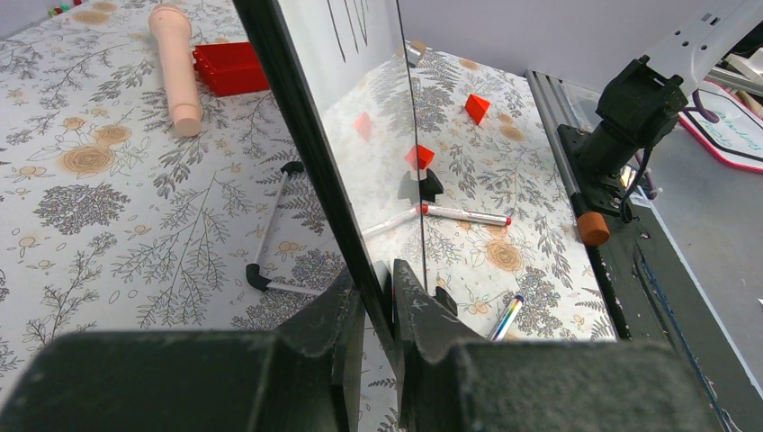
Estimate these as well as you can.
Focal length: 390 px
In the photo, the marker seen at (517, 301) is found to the right of the gripper.
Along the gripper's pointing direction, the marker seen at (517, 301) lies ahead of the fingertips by 9.2 cm.
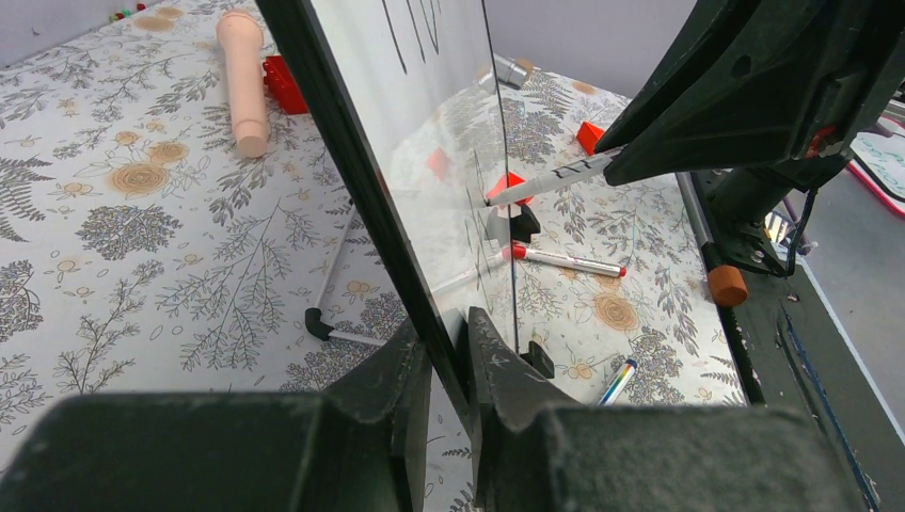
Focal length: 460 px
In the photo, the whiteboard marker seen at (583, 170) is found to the right of the gripper.
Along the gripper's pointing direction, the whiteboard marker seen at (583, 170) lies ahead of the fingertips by 9.9 cm.
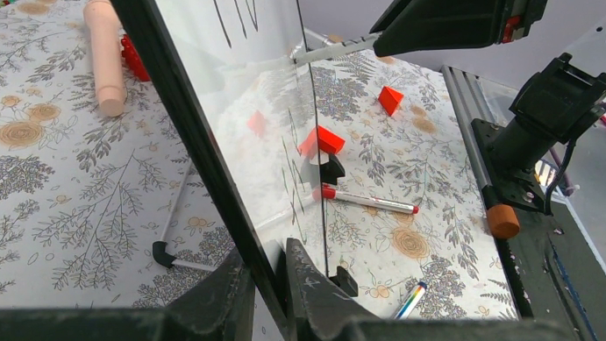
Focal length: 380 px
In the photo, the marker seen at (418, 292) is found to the right of the gripper.
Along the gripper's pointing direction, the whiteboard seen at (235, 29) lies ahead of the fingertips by 2.7 cm.
